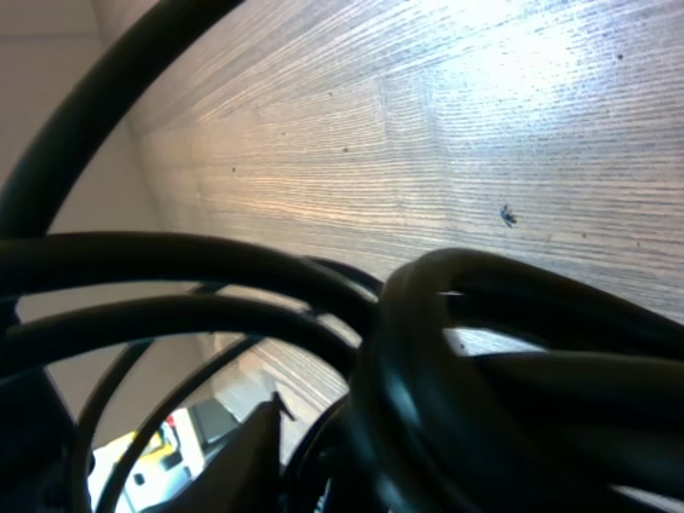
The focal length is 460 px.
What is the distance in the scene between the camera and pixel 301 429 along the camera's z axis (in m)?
0.591

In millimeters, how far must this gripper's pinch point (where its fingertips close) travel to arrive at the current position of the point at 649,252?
165

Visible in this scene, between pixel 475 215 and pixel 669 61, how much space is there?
113 mm

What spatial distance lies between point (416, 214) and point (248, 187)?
0.238m

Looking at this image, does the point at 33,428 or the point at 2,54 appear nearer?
the point at 33,428

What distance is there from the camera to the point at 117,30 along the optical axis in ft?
2.133

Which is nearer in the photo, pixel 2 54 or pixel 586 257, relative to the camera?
pixel 586 257

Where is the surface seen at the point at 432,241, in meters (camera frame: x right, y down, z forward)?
(0.057, -0.009, 0.290)

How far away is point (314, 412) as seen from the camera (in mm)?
538

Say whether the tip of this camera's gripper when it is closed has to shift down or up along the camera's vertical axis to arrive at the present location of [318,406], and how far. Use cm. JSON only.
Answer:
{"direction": "down", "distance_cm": 13.6}

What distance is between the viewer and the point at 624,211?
0.194 m

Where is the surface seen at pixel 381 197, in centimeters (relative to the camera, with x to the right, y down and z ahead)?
(2.7, -4.0, 31.6)

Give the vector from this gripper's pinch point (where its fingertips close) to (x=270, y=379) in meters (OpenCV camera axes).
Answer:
(-0.097, 0.132, 0.530)

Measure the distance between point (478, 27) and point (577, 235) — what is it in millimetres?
109

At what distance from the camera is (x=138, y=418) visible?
0.822 meters

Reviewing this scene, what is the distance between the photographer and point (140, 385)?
819mm

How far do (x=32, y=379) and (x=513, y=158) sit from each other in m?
0.213

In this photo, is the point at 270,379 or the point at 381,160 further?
the point at 270,379

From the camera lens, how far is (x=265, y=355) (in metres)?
0.608

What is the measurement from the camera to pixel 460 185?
0.848ft

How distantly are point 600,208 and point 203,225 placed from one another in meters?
0.528

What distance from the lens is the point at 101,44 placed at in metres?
0.728

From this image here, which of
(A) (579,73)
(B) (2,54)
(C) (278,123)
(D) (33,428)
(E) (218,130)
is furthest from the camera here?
(B) (2,54)

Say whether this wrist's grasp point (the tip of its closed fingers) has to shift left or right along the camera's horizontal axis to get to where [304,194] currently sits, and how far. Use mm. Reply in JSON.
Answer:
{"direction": "left", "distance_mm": 31}

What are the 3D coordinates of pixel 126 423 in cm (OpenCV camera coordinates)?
(-38.1, 29.6, 81.0)

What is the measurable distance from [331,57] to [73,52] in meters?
0.602

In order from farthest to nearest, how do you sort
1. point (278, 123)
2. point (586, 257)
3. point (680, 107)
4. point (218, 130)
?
point (218, 130)
point (278, 123)
point (586, 257)
point (680, 107)
